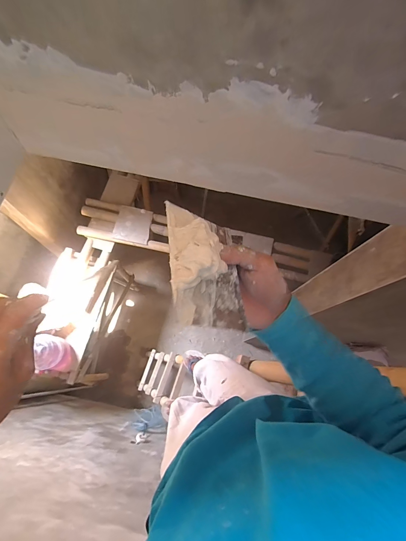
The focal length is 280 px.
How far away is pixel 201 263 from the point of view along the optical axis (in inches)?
9.01

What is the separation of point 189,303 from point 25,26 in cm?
41.3

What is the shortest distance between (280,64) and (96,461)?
6.550 ft

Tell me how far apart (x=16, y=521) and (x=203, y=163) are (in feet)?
4.308

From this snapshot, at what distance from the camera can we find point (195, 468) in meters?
0.350

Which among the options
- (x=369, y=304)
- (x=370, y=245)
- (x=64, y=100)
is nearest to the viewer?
(x=64, y=100)

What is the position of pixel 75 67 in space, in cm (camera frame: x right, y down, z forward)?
(-17.8, -28.4, 38.4)

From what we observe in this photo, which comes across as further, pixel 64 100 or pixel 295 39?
pixel 64 100

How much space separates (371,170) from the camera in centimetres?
45.9

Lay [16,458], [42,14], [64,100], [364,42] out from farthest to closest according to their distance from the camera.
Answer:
[16,458], [64,100], [42,14], [364,42]

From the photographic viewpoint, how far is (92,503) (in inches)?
43.66

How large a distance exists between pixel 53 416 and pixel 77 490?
1420mm

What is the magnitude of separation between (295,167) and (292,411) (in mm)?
412

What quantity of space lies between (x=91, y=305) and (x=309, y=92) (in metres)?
2.775

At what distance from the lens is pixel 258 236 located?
9.427 feet

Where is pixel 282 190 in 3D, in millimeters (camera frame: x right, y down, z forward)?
(162, -163, 563)

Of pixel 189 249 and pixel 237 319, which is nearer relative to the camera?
pixel 189 249

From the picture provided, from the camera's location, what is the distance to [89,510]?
1073 millimetres

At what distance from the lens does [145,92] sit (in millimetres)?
399

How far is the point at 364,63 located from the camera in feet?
1.020

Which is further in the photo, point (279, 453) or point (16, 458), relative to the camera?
point (16, 458)

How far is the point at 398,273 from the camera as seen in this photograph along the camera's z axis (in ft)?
2.906

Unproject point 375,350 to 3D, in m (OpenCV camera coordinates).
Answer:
(1.469, 0.677, 2.337)
